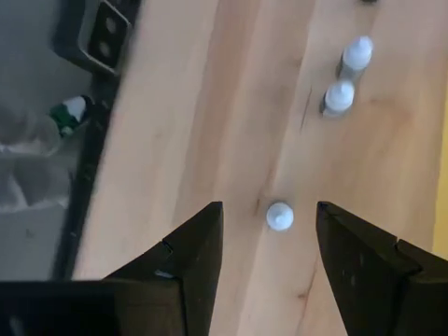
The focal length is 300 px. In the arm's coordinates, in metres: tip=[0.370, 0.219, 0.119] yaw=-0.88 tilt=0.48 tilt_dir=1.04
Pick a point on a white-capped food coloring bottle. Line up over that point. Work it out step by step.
White-capped food coloring bottle: at (278, 217)
Going straight down, the gripper lands at: (287, 205)
Gap right in the picture ≈ -0.006 m
Gap up in the picture ≈ -0.007 m
Picture right, in the arm's axes = (cos(yaw), sin(yaw)) = (cos(-0.88), sin(-0.88)) = (0.637, -0.771)
Picture up, in the arm's axes = (-sin(yaw), cos(yaw)) = (0.771, 0.637)
Move = gap right · picture right + gap up · picture up = -0.006 · (0.637, -0.771) + (-0.007) · (0.771, 0.637) = (-0.009, 0.000) m
New position = tip + move = (0.370, 0.219) + (-0.009, 0.000) = (0.361, 0.219) m
Distance to move = √((-0.009)² + 0.000²) = 0.009 m
Lined up before moving (within 0.02 m)? 0.009 < 0.02, so yes
